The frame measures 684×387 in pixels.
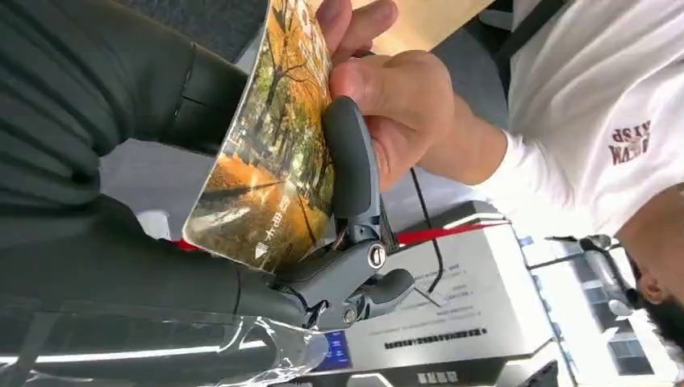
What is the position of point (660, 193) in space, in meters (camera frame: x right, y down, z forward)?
(0.618, -0.004, 0.672)

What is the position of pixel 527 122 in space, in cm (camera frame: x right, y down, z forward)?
(39.4, -15.6, 73.7)

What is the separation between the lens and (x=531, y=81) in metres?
0.686

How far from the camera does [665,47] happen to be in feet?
1.914

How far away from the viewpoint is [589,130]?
25.31 inches

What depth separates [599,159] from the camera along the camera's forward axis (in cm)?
65.7

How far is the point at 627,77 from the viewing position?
0.609 meters

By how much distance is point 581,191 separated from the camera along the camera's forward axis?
673 mm

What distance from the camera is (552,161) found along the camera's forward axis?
0.681 meters

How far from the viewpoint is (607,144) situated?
649 millimetres

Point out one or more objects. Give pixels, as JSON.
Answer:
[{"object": "card", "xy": [269, 138]}]
